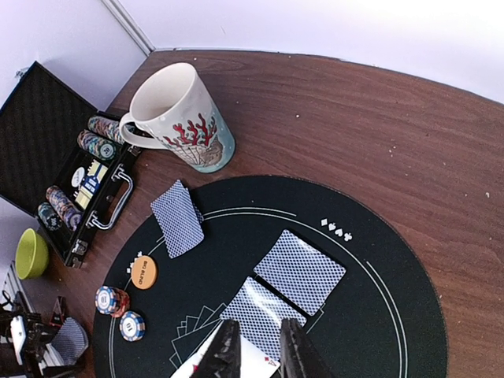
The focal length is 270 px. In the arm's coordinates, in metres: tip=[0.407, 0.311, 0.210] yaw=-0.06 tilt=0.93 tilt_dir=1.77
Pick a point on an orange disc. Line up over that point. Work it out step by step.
Orange disc: pixel (144, 272)
Spot straight below the gripper: (319, 318)
Error right in the image ≈ -0.234 m
Error up in the image ≈ 0.060 m
Image right, in the arm's axes = (cos(yaw), sin(yaw)) = (cos(-0.06), sin(-0.06)) = (0.998, -0.060)
Image up, in the arm's axes = (-sin(yaw), cos(yaw)) = (0.060, 0.998)
Move = error right · image right + error up · image up = -0.234 · (0.998, -0.060) + 0.060 · (0.060, 0.998) = (-0.230, 0.074) m
New position = tip + move = (0.407, 0.311) + (-0.230, 0.074) = (0.177, 0.385) m
Distance to move = √((-0.230)² + 0.074²) = 0.242 m
Already lined up (within 0.02 m)? 0.242 ≥ 0.02, so no
